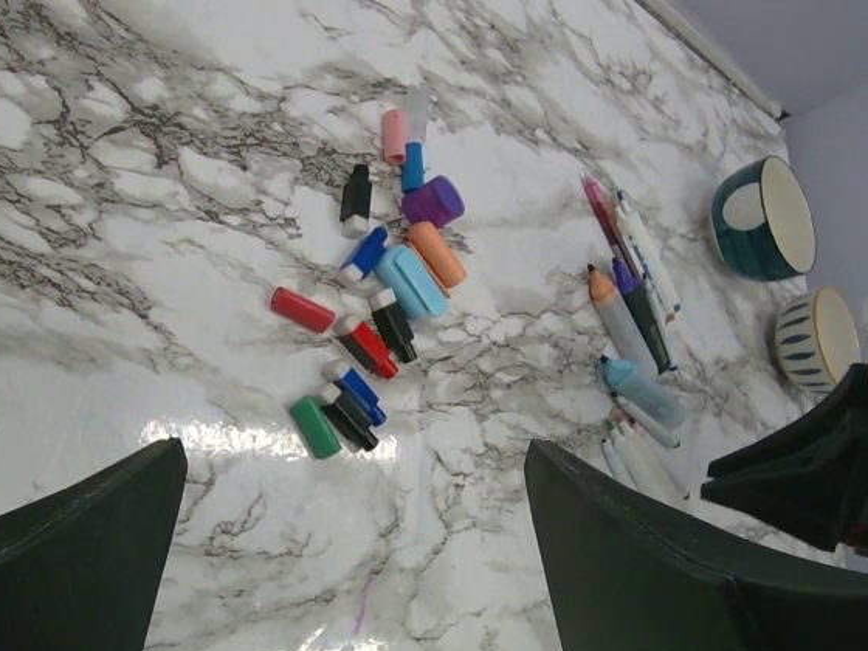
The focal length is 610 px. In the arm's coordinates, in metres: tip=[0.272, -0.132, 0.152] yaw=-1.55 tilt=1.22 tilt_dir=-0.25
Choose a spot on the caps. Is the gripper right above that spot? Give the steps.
Caps: pixel (394, 323)
Spot straight below the gripper: (178, 490)
Gap right in the picture ~ 0.103 m
Gap up in the picture ~ 0.092 m
Picture right, in the arm's axes = (cos(yaw), sin(yaw)) = (cos(-1.55), sin(-1.55)) = (0.021, -1.000)
Picture up, in the arm's axes = (-sin(yaw), cos(yaw)) = (1.000, 0.021)
Move = gap right * picture right + gap up * picture up = 0.103 * (0.021, -1.000) + 0.092 * (1.000, 0.021) = (0.094, -0.101) m
New position = tip + move = (0.272, -0.132) + (0.094, -0.101) = (0.366, -0.233) m
Distance to move = sqrt(0.094**2 + (-0.101)**2) = 0.138 m
Lined up (within 0.02 m)? 0.138 >= 0.02, so no
